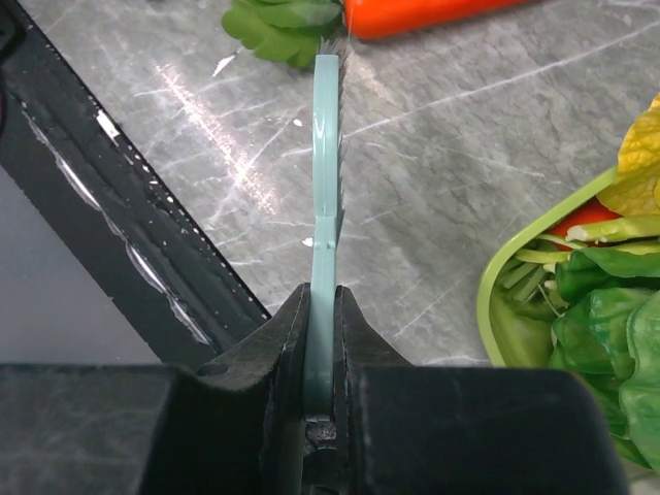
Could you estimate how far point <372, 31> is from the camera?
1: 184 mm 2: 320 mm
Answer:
2
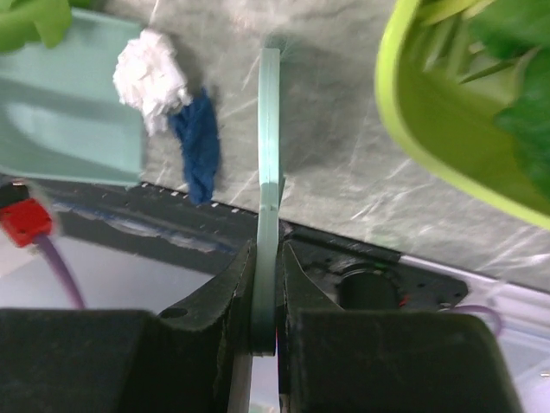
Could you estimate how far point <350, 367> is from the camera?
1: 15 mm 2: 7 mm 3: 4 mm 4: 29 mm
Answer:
4
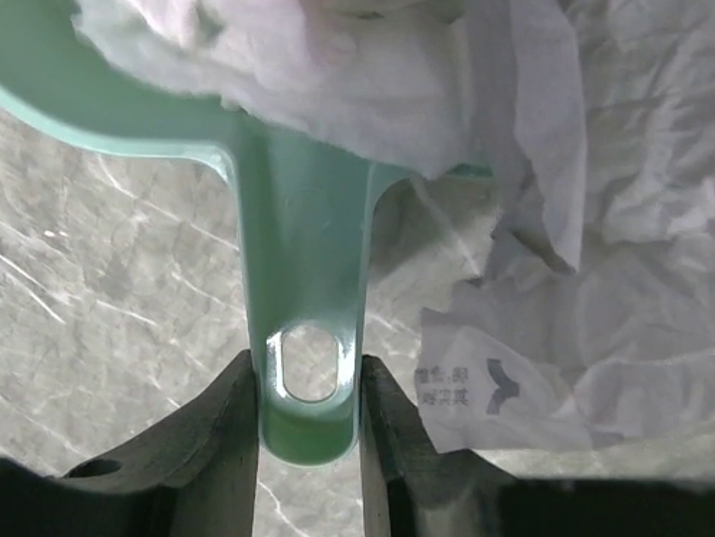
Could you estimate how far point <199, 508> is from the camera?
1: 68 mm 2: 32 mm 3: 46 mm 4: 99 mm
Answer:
1
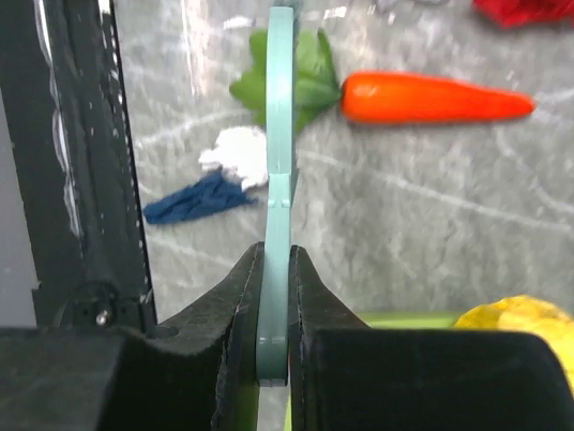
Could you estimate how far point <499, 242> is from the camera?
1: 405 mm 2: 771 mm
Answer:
1
